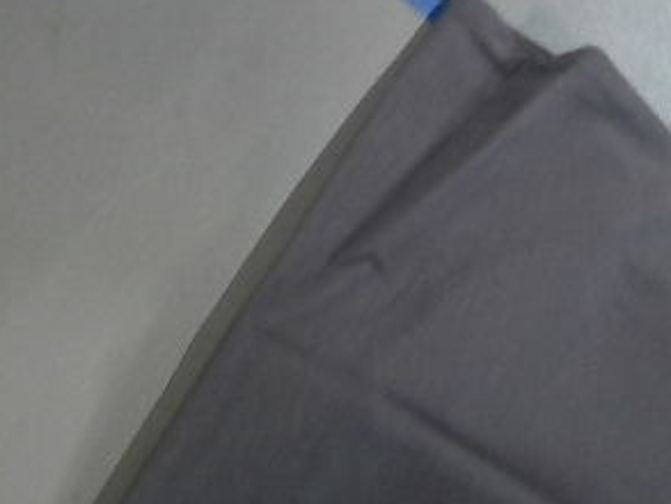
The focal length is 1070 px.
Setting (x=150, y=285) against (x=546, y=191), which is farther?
(x=546, y=191)

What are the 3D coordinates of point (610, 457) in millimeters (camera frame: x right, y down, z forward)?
(74, 55, 286)

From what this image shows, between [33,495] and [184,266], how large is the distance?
6.2cm

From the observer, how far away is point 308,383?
264mm

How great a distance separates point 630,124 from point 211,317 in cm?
13.0

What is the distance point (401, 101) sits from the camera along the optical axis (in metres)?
0.277

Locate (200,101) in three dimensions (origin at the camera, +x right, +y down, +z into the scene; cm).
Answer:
(-3.3, -3.7, 26.3)

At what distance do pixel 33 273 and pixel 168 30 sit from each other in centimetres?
6.7

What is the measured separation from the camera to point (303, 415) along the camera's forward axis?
263mm

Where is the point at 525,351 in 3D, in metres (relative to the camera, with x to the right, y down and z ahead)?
(0.050, 0.026, 0.281)

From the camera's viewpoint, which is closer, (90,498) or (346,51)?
(90,498)

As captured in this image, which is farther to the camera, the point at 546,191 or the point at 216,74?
the point at 546,191

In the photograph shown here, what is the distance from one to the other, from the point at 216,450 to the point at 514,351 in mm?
82

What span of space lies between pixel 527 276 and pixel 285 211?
0.224 ft

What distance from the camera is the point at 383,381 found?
0.880 ft

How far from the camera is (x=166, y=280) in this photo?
0.258 meters

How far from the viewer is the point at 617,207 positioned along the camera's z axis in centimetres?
29.3

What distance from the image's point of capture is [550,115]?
29.0 centimetres

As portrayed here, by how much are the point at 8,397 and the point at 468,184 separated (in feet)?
0.413

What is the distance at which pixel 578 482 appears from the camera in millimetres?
282

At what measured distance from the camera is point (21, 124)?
251 millimetres
